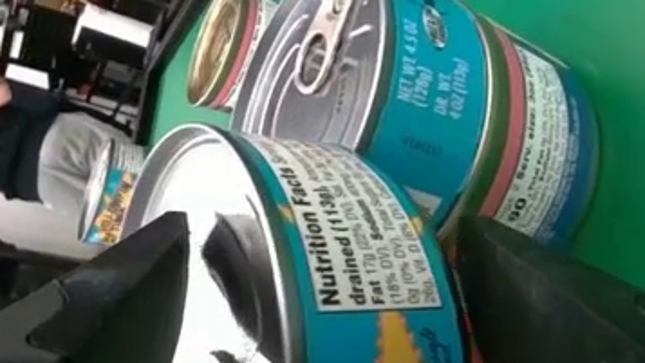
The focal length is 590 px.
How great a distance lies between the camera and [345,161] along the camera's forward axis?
10.9cm

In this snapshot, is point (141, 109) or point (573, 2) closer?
point (573, 2)

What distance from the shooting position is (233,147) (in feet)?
0.331

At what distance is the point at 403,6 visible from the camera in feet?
0.438

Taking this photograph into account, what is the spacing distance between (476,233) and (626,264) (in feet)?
0.227

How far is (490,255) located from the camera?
95mm

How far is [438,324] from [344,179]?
28 mm

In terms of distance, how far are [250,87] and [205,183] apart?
0.080 m

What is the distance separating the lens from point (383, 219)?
9.8 centimetres

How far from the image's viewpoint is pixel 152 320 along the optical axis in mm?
85

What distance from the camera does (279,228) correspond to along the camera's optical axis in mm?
88

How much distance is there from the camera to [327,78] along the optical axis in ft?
0.477

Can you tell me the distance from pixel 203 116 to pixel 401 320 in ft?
1.422

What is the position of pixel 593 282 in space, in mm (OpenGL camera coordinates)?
(35, -13, -82)

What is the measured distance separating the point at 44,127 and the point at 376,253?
2391 mm

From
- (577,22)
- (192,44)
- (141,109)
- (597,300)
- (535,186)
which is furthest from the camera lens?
(141,109)

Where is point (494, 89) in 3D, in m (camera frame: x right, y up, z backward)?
(0.040, 0.022, -0.140)

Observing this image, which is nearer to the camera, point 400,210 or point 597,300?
point 597,300

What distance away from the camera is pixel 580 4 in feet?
0.595

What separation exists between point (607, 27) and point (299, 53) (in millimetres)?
89

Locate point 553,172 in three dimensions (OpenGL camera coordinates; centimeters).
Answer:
(5.7, 0.3, -15.2)

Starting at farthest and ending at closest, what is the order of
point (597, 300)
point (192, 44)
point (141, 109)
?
1. point (141, 109)
2. point (192, 44)
3. point (597, 300)

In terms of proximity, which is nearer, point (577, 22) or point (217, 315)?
point (217, 315)
